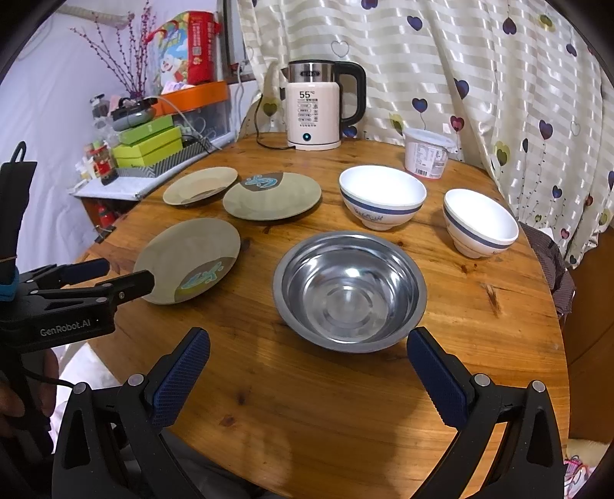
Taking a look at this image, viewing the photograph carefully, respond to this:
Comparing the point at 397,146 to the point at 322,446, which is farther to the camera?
the point at 397,146

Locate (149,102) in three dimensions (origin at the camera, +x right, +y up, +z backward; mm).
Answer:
(-472, 476, -469)

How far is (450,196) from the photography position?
0.849 feet

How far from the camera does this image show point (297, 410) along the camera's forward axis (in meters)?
0.15

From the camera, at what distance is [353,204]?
26.4cm

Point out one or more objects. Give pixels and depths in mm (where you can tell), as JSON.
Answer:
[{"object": "kettle", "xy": [319, 106], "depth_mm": 471}, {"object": "steel bowl", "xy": [349, 289], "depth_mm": 231}, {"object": "heart-print curtain", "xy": [499, 76]}, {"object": "white lidded tub", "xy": [426, 152], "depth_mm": 390}]

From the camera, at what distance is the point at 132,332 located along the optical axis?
0.20 metres

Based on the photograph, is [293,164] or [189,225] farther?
[293,164]

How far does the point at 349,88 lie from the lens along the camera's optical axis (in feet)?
1.60

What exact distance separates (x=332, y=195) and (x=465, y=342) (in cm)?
29.1

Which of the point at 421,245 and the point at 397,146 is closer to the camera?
the point at 421,245

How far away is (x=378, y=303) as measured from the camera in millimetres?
216

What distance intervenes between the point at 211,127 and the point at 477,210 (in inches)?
32.80

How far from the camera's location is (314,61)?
0.40m

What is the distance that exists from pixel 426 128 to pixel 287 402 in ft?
2.46

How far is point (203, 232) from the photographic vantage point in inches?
11.84

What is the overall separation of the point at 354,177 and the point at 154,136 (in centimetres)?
59.3

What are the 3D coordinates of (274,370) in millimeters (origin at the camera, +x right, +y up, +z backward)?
(-26, -90, -177)
